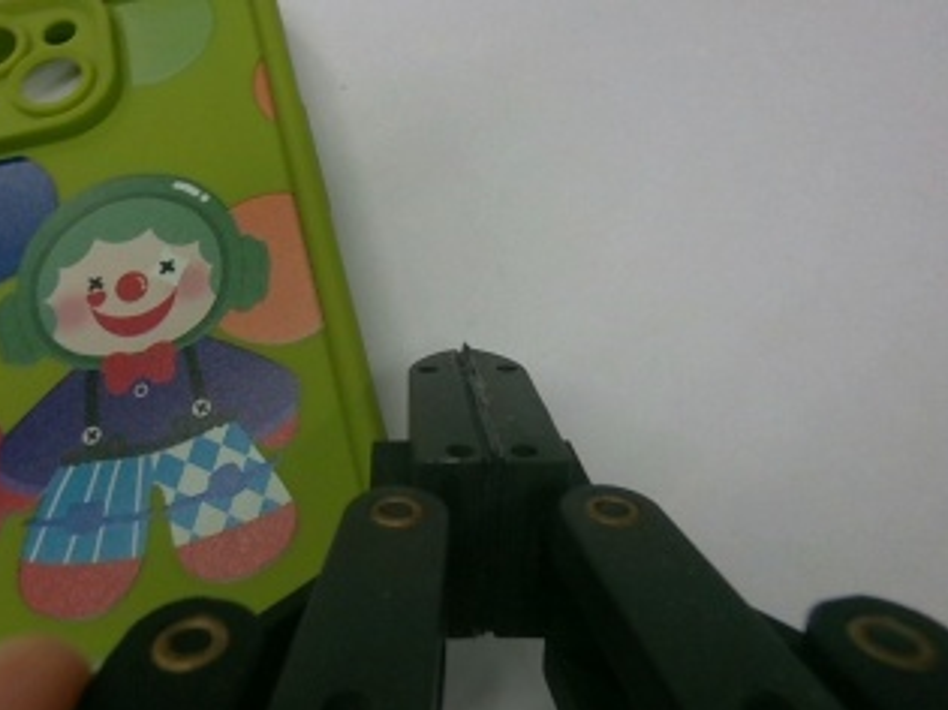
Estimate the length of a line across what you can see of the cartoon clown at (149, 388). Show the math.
Real size ~ 4.4 cm
Edge pixels: (28, 413), (273, 364)
Size in the image = sqrt((273 - 28)**2 + (413 - 364)**2) = 250 px
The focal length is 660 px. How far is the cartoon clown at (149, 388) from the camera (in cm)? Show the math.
Depth = focal length * real size / size in the image = 660 * 4.4 / 250 = 11.6 cm
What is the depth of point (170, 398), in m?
0.114
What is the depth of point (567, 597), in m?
0.071
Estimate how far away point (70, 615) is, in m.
0.099
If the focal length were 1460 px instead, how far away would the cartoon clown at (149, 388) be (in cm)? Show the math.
Depth = focal length * real size / size in the image = 1460 * 4.4 / 250 = 25.7 cm
